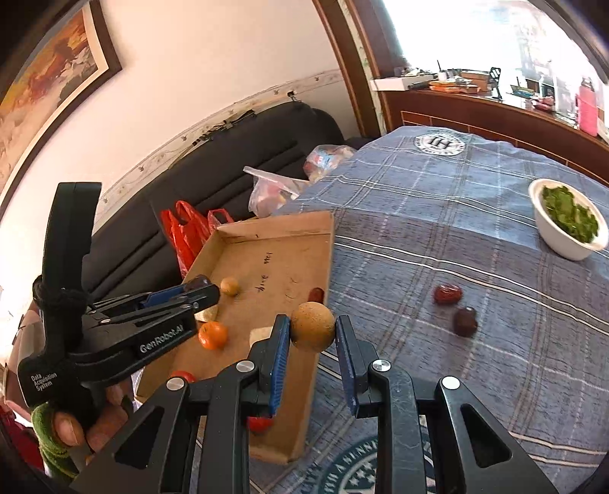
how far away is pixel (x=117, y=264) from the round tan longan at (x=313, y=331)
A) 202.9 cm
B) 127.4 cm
B) 127.4 cm
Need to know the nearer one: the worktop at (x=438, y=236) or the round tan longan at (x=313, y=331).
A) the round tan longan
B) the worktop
A) the round tan longan
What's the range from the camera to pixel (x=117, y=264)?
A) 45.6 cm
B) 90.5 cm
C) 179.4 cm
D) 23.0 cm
B) 90.5 cm
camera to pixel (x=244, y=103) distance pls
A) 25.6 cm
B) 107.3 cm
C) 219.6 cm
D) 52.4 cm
B) 107.3 cm
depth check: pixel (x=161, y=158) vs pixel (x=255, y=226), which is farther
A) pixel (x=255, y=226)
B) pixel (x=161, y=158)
B) pixel (x=161, y=158)
